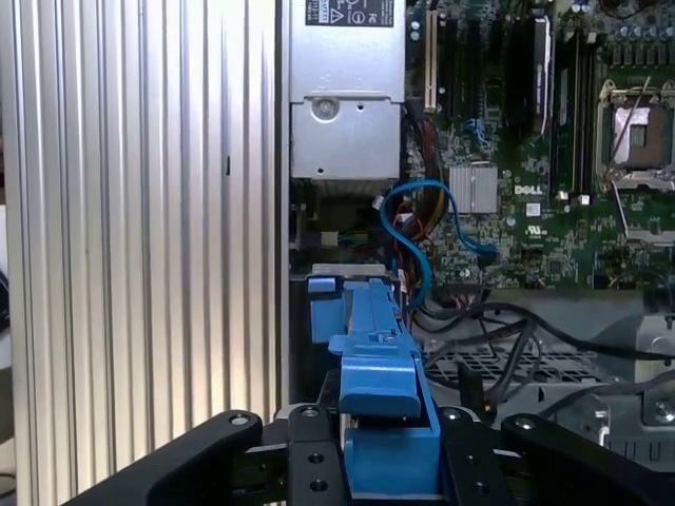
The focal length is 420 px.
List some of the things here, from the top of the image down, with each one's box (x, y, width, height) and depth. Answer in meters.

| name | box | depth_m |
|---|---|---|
| corrugated metal panel | [0, 0, 285, 506] | 0.396 |
| green motherboard | [409, 0, 266, 289] | 0.367 |
| silver power supply | [290, 0, 116, 194] | 0.235 |
| black cable | [403, 99, 45, 142] | 0.315 |
| blue cable | [463, 118, 27, 33] | 0.368 |
| black cable | [419, 301, 43, 22] | 0.384 |
| black cable | [486, 319, 51, 87] | 0.206 |
| black cable | [539, 370, 136, 49] | 0.279 |
| black cable | [427, 373, 32, 17] | 0.315 |

